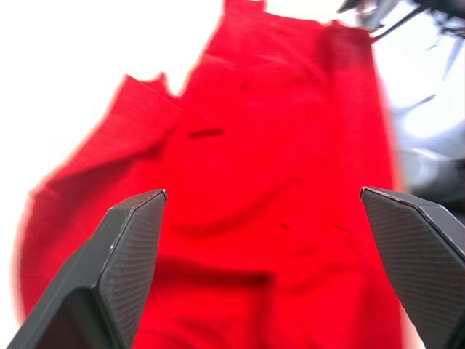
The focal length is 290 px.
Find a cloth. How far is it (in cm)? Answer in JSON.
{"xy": [264, 154], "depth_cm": 26.5}
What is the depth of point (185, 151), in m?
0.27
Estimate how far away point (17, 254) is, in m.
0.17
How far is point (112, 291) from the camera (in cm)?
6.2
